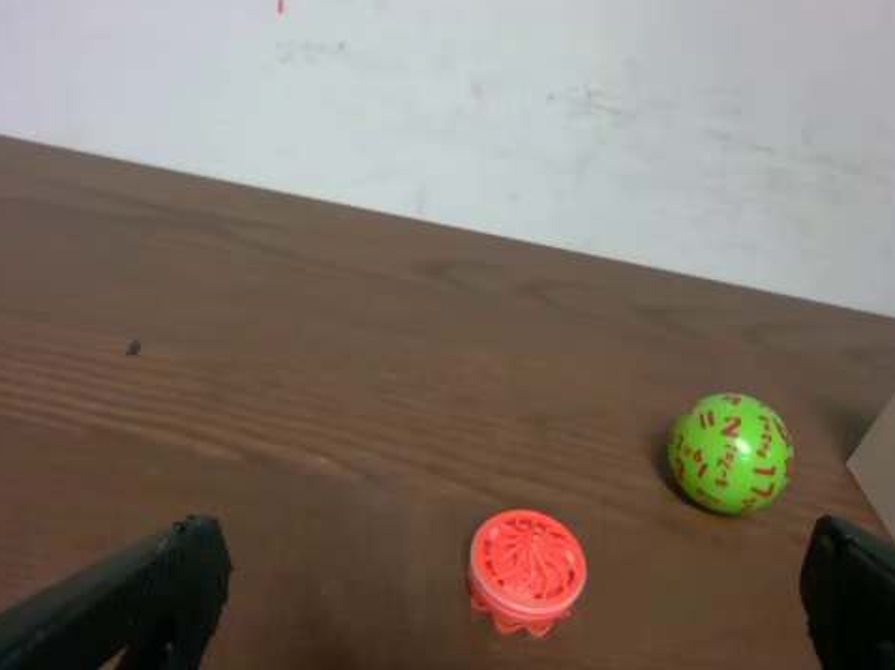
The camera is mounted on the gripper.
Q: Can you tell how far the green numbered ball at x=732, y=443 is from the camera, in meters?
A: approx. 0.32m
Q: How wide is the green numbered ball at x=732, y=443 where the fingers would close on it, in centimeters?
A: approx. 6cm
